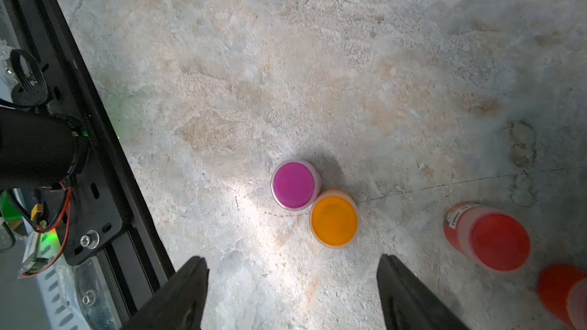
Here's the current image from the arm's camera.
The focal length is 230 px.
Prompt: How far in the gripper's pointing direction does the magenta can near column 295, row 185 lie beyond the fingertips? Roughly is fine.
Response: 0.06 meters.

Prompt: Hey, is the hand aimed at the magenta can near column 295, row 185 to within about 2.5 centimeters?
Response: Yes.

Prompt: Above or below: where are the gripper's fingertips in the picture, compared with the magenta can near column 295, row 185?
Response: Below.

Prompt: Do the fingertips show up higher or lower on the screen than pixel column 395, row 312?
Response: Higher.

